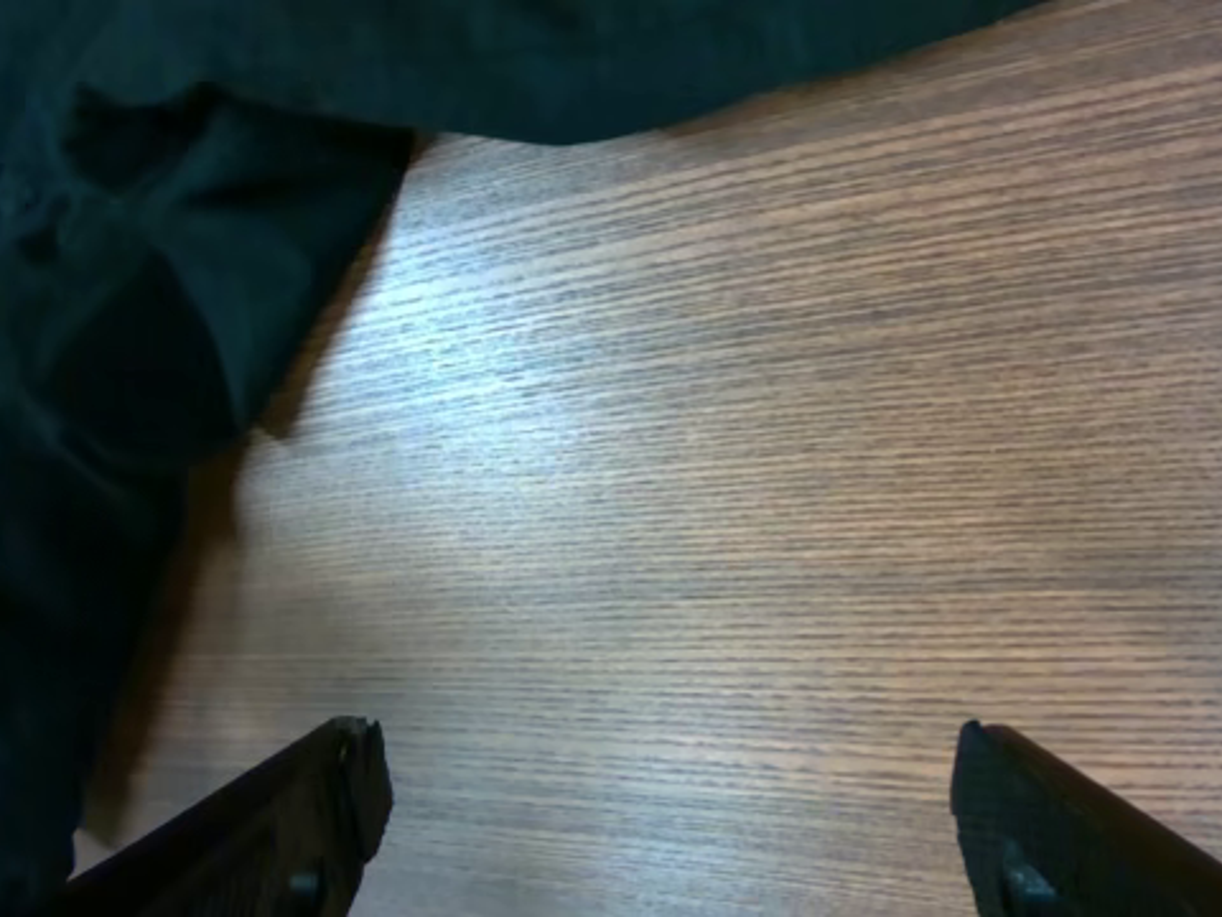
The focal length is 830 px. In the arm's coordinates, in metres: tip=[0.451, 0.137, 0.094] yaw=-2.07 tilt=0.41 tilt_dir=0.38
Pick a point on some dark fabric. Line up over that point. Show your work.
Dark fabric: at (136, 154)
Where the gripper would land: (812, 534)
Offset right in the picture ≈ -0.184 m
Offset up in the picture ≈ 0.092 m
Picture right, in the arm's axes = (cos(yaw), sin(yaw)) = (cos(-2.07), sin(-2.07)) = (-0.479, -0.878)
Picture up, in the arm's axes = (-sin(yaw), cos(yaw)) = (0.878, -0.479)
Move = offset right * picture right + offset up * picture up = -0.184 * (-0.479, -0.878) + 0.092 * (0.878, -0.479) = (0.169, 0.117) m
Target = tip + move = (0.451, 0.137) + (0.169, 0.117) = (0.620, 0.254) m
Length of the move = sqrt(0.169^2 + 0.117^2) = 0.206 m
Lined up before the move (within 0.02 m)? 0.206 >= 0.02, so no
